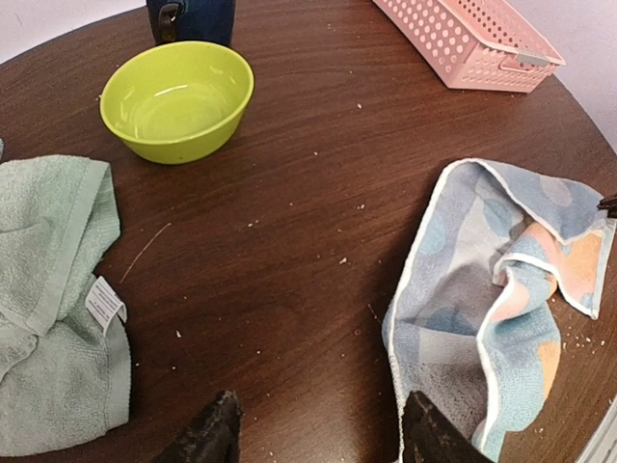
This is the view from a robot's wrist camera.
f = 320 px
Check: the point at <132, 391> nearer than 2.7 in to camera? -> No.
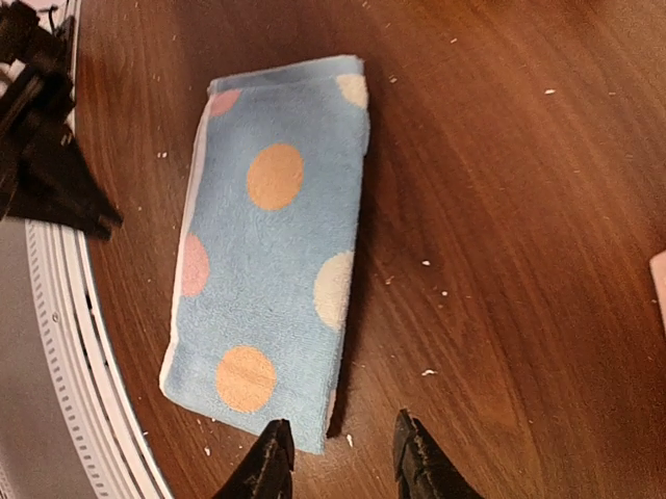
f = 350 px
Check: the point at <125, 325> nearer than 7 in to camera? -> No.
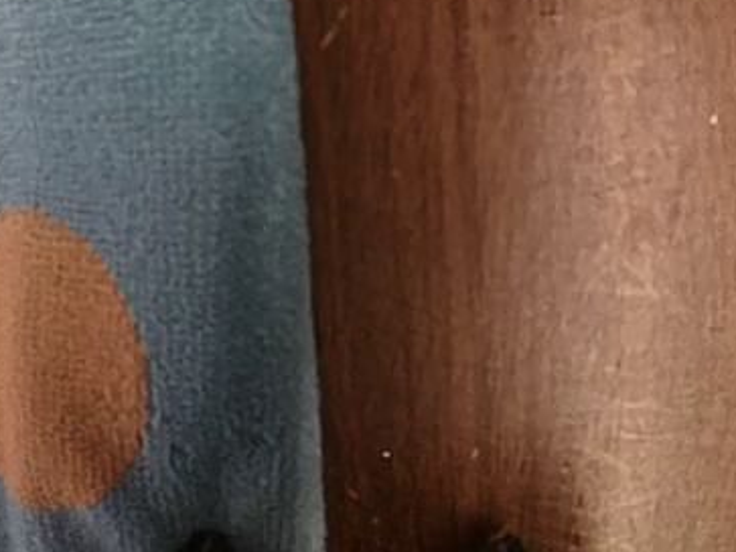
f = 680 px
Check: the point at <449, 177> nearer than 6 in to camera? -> Yes.
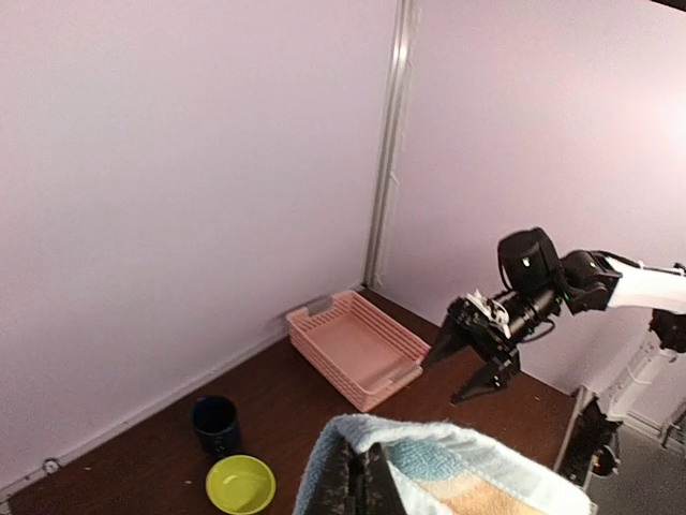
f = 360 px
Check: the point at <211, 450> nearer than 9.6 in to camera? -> No.
